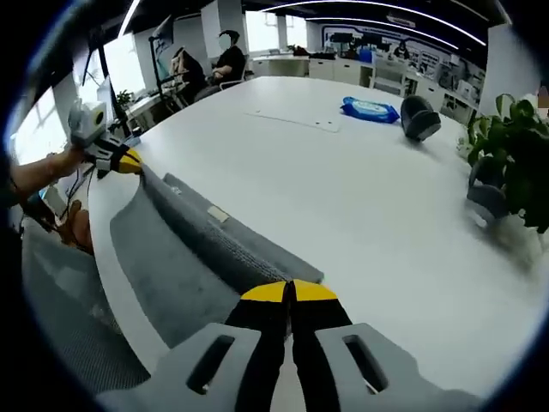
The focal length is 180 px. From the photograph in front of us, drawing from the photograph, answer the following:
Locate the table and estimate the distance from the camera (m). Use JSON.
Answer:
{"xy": [343, 189], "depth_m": 0.276}

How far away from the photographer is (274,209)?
0.259 metres

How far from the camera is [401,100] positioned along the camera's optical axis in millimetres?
625

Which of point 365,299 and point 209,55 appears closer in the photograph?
point 365,299

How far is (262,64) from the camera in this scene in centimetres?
251.3

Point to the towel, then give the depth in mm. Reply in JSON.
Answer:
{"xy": [184, 257], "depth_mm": 206}

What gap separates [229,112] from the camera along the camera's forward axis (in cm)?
54.9

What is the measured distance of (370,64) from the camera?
76.75 inches

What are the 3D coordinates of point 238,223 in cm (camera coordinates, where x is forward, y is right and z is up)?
(24.0, -6.2, -3.2)

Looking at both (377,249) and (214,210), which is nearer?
(377,249)

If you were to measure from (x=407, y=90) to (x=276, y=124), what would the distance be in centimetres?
244.7

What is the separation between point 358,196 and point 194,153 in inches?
14.48

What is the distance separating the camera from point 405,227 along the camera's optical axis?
21.8cm

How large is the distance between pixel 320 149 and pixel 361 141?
10.9 centimetres

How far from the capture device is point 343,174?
29.9cm

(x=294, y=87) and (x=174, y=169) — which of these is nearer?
(x=174, y=169)

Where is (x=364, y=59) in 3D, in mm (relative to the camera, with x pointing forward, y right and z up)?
(2222, 1392, 2438)

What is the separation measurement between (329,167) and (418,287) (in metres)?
0.240

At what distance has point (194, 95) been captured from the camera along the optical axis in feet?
6.278
